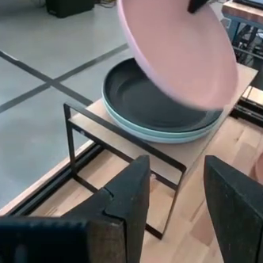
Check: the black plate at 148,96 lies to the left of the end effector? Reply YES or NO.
YES.

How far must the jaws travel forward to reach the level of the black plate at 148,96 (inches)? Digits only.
12.9

